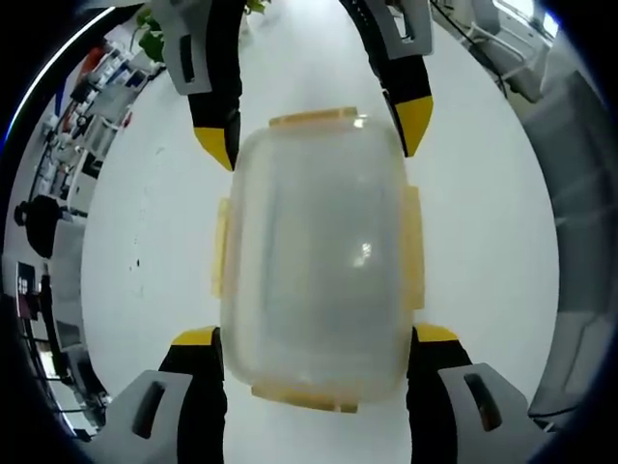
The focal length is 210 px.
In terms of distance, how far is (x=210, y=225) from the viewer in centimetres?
20.7

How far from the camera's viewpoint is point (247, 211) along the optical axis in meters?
0.170

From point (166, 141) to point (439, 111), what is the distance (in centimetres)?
43.8

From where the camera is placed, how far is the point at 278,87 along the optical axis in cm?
23.6

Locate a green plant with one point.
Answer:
[151,43]

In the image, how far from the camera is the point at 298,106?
0.217 metres

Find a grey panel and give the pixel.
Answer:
(575, 194)

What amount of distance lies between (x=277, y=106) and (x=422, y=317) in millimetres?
281

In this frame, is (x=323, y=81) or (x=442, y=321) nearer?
(x=442, y=321)

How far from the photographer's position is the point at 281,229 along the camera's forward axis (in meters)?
0.165

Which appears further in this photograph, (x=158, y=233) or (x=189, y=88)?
(x=158, y=233)

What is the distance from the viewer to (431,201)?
0.159 metres

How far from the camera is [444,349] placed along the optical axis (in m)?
0.066

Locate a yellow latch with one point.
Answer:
(412, 246)

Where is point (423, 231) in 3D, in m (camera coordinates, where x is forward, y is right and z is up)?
(0.156, 0.092, 0.001)

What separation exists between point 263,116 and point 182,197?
15.1 centimetres

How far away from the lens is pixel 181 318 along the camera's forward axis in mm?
193

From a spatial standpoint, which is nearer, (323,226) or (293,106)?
(323,226)

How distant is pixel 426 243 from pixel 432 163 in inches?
3.07

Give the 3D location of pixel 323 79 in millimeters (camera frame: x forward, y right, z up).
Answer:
(221, 12, 206)

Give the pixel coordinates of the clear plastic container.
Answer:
[314,251]

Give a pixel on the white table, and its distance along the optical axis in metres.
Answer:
(154, 242), 0.230 metres
